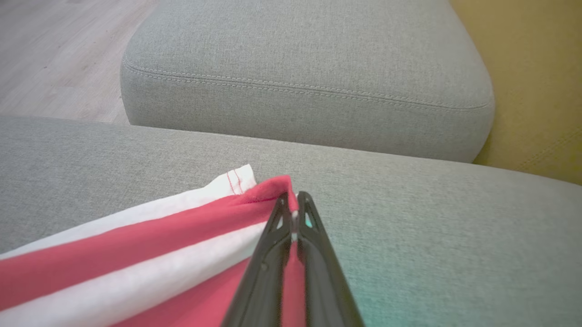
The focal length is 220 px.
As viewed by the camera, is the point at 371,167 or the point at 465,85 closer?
the point at 371,167

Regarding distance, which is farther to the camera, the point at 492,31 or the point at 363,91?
the point at 492,31

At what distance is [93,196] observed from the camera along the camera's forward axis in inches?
5.86

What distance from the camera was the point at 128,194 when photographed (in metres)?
0.15

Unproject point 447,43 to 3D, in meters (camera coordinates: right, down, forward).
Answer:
(0.229, -0.204, 0.320)

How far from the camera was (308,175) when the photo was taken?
17.4 centimetres

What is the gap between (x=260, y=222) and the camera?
0.12 meters

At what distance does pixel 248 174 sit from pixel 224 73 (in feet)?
0.62

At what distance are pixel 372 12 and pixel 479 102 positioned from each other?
199 millimetres

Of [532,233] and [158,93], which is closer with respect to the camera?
[532,233]

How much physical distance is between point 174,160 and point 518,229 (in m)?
0.27

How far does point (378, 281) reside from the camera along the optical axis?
0.13m

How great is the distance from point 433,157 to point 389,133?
7.8 centimetres

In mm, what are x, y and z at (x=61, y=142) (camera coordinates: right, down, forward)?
(-190, -33, 178)

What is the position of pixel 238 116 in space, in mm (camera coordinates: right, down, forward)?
(-69, -87, 298)

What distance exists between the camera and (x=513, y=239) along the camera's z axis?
15.8 cm

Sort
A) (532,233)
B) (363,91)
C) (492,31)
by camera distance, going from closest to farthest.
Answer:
(532,233) → (363,91) → (492,31)

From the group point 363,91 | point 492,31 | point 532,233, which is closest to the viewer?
point 532,233

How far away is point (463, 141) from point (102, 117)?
2.975ft

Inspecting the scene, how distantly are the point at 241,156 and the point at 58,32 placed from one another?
135.8cm

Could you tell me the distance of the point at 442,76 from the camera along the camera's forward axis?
28.6 centimetres

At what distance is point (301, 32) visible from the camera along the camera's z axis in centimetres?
29.3

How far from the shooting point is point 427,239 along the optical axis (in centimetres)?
15.1
